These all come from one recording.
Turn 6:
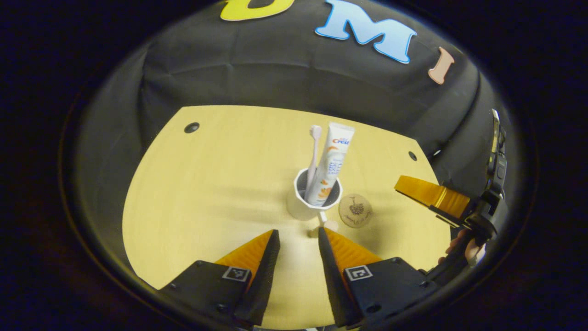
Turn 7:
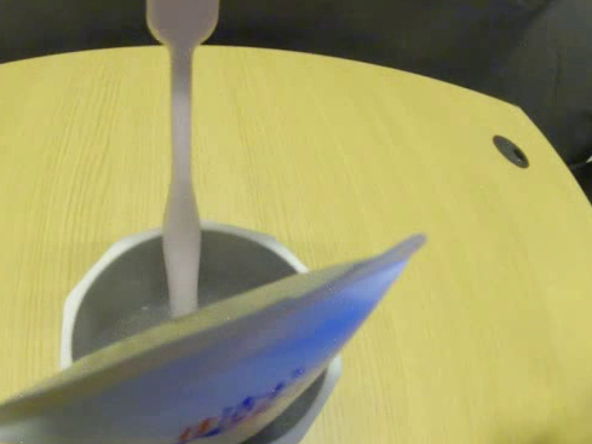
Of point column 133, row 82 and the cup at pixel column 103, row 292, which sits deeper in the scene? point column 133, row 82
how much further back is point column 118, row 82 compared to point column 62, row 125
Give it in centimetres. 4.9 cm
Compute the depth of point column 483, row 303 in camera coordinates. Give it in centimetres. 26.7 cm
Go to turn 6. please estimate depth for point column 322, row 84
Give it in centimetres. 46.5 cm
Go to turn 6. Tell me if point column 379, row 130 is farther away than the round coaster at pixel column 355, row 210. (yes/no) yes
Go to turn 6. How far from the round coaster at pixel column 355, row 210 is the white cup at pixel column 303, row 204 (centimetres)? 16.8 cm
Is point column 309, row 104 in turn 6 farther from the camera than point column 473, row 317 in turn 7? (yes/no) yes
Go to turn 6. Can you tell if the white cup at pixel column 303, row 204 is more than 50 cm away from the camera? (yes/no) no
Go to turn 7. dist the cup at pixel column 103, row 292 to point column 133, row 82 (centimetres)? 29.3 cm
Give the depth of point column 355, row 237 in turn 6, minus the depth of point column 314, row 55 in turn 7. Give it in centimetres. -15.9 cm
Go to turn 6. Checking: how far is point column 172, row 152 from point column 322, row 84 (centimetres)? 57.5 cm
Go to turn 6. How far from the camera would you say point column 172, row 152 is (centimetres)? 31.0 cm
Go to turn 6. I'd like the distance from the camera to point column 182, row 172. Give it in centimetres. 28.4 cm
